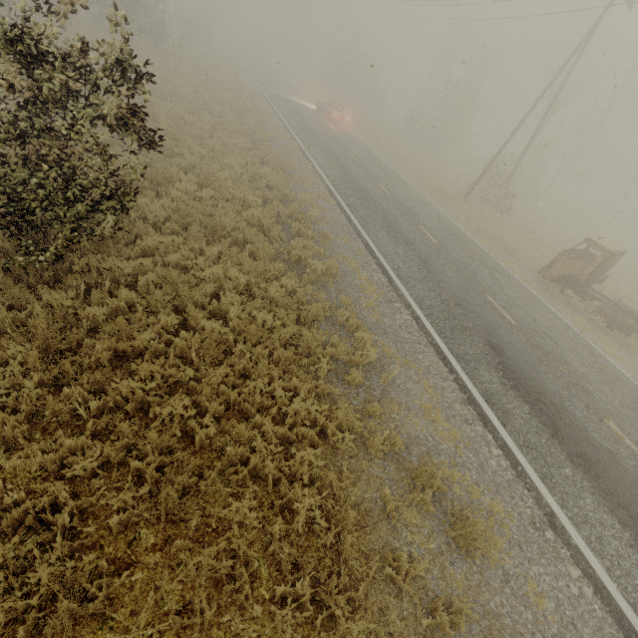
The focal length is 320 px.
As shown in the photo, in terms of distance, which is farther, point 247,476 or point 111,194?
point 111,194

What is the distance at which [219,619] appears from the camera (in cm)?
354

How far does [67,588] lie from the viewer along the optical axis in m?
3.44

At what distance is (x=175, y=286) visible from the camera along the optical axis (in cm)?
656

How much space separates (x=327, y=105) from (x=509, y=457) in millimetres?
32986

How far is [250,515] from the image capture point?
165 inches

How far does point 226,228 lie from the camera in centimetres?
931

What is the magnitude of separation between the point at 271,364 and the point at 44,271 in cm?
462

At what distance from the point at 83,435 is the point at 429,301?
29.2 ft

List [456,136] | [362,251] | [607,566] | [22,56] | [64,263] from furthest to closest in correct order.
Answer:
[456,136]
[362,251]
[64,263]
[607,566]
[22,56]

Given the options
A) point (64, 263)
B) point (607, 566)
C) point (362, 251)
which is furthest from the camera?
point (362, 251)

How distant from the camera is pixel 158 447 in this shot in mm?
4570

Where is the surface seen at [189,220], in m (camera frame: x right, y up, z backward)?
(-3.72, 2.83, -9.20)

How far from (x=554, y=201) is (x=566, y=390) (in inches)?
1218

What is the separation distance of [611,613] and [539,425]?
3199 mm

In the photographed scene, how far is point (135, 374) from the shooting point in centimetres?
546

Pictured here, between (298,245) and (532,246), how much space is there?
16317mm

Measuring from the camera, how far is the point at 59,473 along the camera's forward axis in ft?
13.6

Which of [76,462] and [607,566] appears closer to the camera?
[76,462]

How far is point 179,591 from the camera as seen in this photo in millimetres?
3697

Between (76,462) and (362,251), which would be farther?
(362,251)

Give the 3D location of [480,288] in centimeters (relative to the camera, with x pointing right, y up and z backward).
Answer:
(592, 111, -1166)
